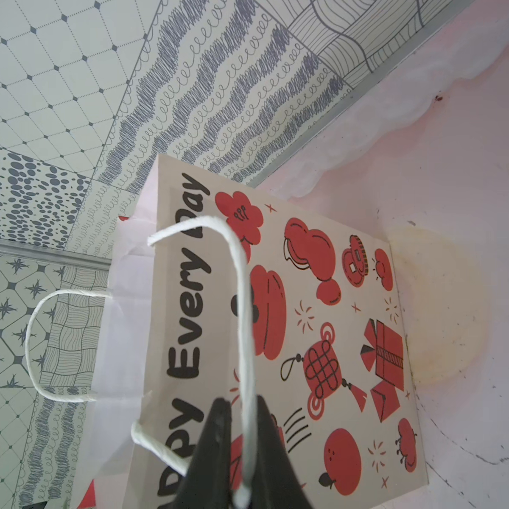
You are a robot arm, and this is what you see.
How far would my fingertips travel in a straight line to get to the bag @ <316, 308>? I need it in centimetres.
It measures 12.8 centimeters.
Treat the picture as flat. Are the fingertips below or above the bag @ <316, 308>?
In the picture, the fingertips are below the bag @ <316, 308>.
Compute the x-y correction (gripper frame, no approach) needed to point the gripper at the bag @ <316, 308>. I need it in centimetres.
Move 5.8 centimeters to the right and 4.2 centimeters down.
